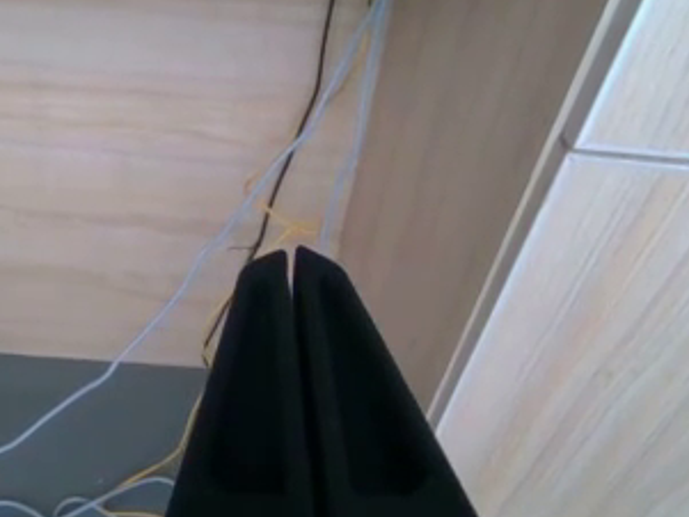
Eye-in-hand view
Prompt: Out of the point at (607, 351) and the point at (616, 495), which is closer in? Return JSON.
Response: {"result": "point at (607, 351)"}

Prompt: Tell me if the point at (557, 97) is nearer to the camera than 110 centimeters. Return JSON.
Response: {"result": true}

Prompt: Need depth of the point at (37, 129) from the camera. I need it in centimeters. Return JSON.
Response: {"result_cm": 93.5}

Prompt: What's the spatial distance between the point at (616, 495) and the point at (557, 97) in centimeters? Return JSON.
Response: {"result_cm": 36.7}

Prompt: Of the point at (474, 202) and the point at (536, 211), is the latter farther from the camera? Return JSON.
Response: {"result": false}

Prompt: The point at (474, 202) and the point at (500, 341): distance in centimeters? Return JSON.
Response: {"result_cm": 9.9}

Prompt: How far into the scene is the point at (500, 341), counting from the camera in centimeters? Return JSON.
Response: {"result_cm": 51.6}

